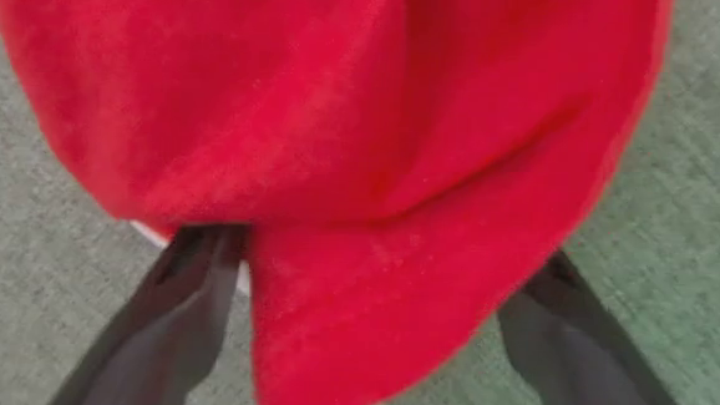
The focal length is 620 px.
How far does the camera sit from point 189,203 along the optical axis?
0.097 meters

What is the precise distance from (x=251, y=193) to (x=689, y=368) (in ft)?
0.243

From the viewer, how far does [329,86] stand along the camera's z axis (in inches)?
3.49

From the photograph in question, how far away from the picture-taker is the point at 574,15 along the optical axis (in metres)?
0.087

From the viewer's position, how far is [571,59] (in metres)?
0.088

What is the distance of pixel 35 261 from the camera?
116mm

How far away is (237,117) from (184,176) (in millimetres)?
12

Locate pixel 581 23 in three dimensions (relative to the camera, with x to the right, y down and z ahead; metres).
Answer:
(0.032, -0.026, 0.087)

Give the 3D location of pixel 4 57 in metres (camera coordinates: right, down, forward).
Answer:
(-0.062, -0.025, 0.105)

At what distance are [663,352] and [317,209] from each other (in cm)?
5.9

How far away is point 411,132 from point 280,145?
0.020 metres

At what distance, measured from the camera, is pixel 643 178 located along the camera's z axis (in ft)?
0.302

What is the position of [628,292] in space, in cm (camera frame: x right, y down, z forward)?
(4.2, 1.4, 9.8)

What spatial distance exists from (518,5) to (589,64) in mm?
13

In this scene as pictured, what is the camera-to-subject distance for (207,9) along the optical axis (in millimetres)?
93

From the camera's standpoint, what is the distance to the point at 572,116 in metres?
0.089

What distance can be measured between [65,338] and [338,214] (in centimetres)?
6.2

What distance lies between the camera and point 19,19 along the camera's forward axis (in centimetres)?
9.7
